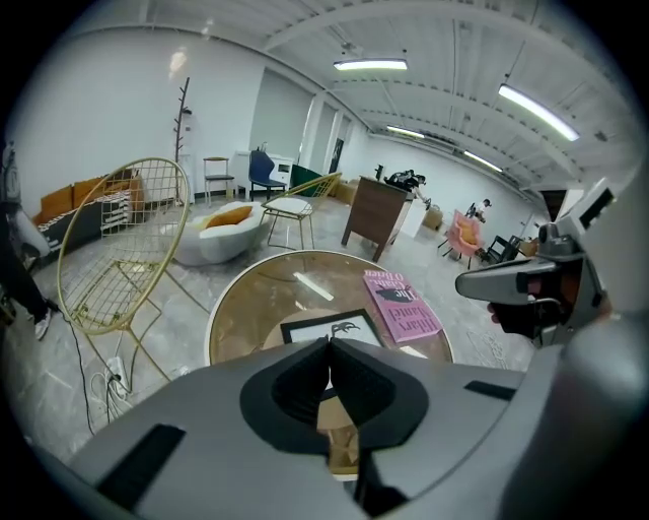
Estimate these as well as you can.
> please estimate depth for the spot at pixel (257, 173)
186 cm or so.
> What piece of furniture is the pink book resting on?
A round table
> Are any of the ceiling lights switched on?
Yes, the strip lights on the ceiling are lit.
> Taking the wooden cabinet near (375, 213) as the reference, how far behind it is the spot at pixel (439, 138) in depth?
by 178 cm
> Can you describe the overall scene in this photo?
A wide fisheye view shows a bright indoor space with white walls, a pale floor and a white ceiling with strip lights. Various chairs and other furniture are spread around the room. A gripper is in the foreground, in front of a round table holding a few flat items.
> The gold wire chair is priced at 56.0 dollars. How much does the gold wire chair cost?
56.0 dollars
